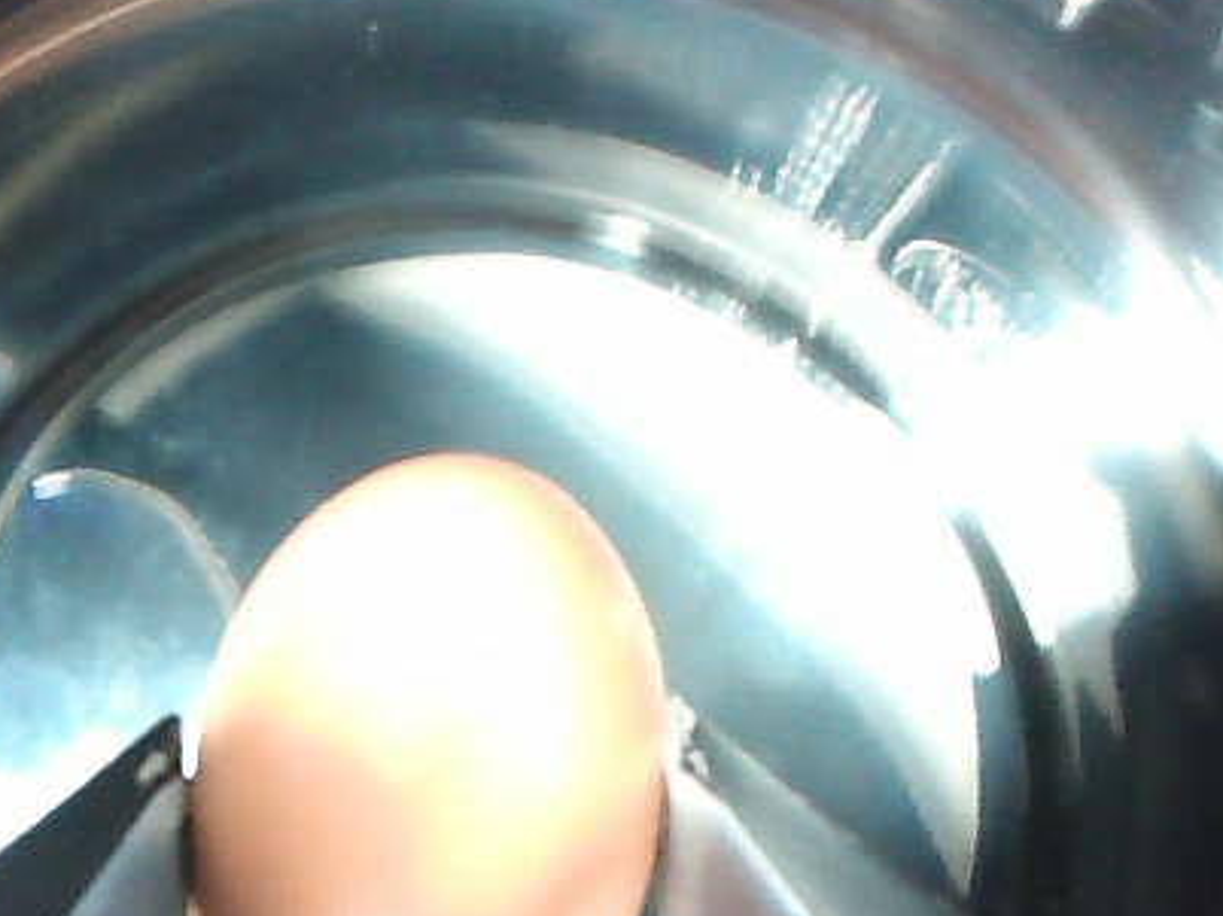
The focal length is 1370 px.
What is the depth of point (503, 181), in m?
0.186
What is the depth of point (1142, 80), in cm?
13.0
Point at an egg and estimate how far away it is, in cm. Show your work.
Location: (433, 777)
Opposite edges: (196, 777), (662, 790)
Apparent size = √((662 − 196)² + (790 − 777)²) = 466 px
True size ≈ 4.1 cm
Depth = focal length × true size ÷ apparent size = 1370 × 4.1 ÷ 466 = 12.1 cm
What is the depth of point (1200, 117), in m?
0.128
